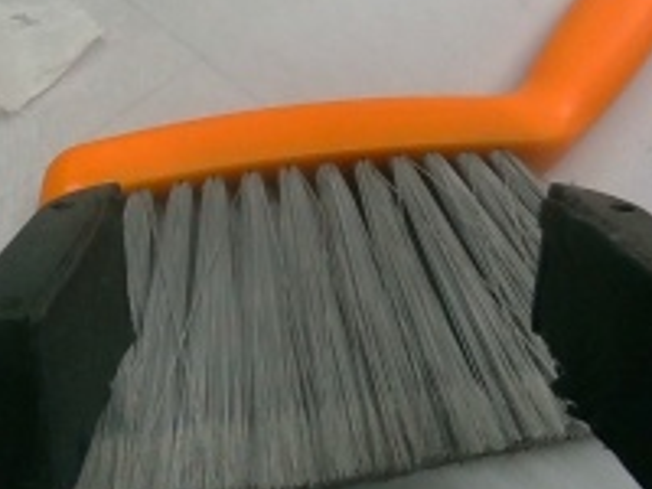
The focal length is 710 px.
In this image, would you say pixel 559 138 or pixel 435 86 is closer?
pixel 559 138

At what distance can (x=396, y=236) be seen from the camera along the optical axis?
0.145 metres

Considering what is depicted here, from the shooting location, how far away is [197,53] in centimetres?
18.5

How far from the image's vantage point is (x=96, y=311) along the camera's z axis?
0.277 ft

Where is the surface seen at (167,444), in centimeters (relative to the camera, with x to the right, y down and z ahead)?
(-2.8, 3.5, 12.4)

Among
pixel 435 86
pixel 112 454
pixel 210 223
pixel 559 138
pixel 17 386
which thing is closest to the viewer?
pixel 17 386

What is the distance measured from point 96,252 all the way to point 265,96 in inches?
4.10

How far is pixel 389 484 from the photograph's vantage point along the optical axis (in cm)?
13.2

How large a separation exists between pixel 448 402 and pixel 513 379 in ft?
0.043

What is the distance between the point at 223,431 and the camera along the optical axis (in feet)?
0.412

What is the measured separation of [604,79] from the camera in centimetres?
17.9

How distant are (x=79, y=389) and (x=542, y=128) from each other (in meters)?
0.122

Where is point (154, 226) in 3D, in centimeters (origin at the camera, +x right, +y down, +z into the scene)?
(-3.5, -0.4, 14.4)

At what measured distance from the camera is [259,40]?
0.622 feet

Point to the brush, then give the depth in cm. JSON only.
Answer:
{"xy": [347, 278], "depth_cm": 13.9}

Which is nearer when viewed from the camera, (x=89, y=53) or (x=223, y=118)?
(x=223, y=118)

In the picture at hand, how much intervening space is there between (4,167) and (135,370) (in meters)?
0.068

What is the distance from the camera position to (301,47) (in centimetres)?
19.1
